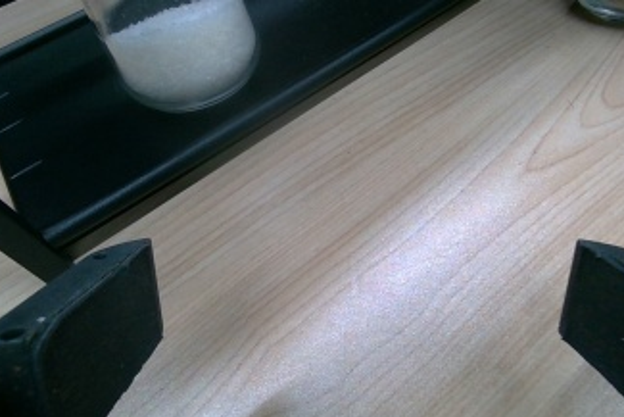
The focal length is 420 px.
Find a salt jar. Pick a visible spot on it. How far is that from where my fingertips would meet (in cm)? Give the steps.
Where the fingertips would meet: at (354, 254), depth ≈ 11.2 cm
Salt jar: at (183, 47), depth ≈ 16.0 cm
Forward = object depth − fingertip depth = 16.0 − 11.2 = 4.8 cm
Right of the fingertips ≈ -6.2 cm
Down from the fingertips ≈ -7.7 cm
Straight-line distance = √(forward² + right² + down²) = √(4.8² + (-6.2)² + (-7.7)²) = 11.0 cm
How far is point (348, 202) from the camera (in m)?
0.151
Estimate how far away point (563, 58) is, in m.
0.177
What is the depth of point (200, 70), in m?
0.168
